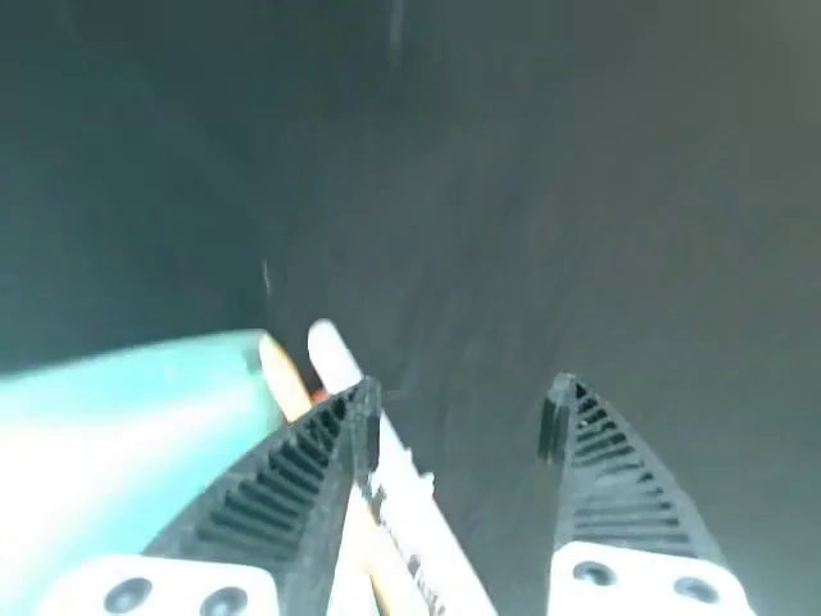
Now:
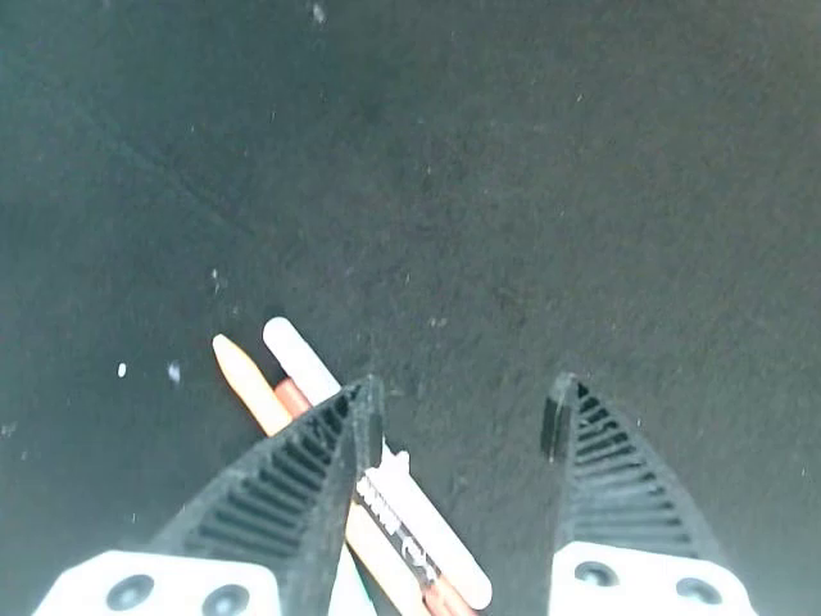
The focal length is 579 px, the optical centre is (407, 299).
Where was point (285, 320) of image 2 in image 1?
[325, 321]
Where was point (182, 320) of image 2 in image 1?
[228, 315]
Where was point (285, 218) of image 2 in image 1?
[331, 226]
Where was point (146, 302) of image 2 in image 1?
[195, 296]
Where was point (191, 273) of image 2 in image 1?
[239, 272]
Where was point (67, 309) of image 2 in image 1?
[119, 298]
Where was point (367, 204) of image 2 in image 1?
[408, 218]
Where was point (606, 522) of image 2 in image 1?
on the gripper
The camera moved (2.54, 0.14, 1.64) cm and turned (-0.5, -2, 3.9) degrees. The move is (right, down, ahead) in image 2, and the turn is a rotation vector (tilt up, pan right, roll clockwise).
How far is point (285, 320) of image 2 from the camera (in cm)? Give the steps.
In image 1: (325, 321)
Lens distortion: small
With the camera's turn undone = (325, 321) rotated by (0.5, 2, -3.9) degrees = (347, 321)
Shift in x = 347 - 285 = 62 px
Pixels from centre = 347 - 407 = -60 px
Depth = (focal length * move right - pixels from centre * move ahead) / shift = (579 * 2.54 - (-60) * 1.64) / 62 = (1470.66 - (-98.4)) / 62 = 1569.06 / 62 = 25.3 cm
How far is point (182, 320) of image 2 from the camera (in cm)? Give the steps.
In image 1: (228, 315)
Lens distortion: small
With the camera's turn undone = (228, 315) rotated by (0.5, 2, -3.9) degrees = (251, 321)
Shift in x = 251 - 182 = 69 px
Pixels from centre = 251 - 407 = -156 px
Depth = (focal length * move right - pixels from centre * move ahead) / shift = (579 * 2.54 - (-156) * 1.64) / 69 = (1470.66 - (-255.84)) / 69 = 1726.5 / 69 = 25.0 cm
